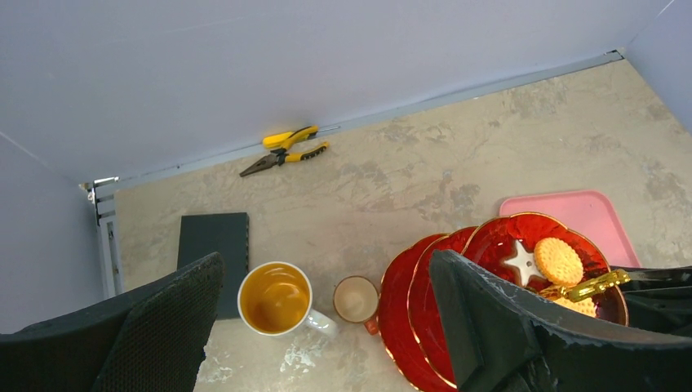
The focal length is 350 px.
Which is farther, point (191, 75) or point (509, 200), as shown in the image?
point (509, 200)

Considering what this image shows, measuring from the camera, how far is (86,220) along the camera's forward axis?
1.852 ft

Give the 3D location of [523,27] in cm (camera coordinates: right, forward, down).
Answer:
(31.5, 63.4, -31.4)

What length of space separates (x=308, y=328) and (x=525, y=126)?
1.846ft

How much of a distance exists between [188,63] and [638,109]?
879 millimetres

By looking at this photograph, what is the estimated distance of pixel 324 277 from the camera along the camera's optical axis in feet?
1.803

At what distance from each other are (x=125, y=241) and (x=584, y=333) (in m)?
0.626

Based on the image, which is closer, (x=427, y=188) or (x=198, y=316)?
(x=198, y=316)

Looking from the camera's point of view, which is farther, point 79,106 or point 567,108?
point 567,108

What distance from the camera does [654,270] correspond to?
40.3 cm

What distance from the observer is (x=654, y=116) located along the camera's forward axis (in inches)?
29.12

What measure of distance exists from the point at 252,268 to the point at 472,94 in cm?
54.7

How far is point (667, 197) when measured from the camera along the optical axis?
0.661 metres

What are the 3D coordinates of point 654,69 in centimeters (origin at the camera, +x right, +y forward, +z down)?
(67.9, 77.8, -29.2)

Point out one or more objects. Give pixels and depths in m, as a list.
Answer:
- mug [274,296]: 0.488 m

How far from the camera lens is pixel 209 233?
537mm

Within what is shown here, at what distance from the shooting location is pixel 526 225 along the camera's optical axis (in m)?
0.345

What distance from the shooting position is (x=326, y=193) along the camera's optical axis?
606 mm
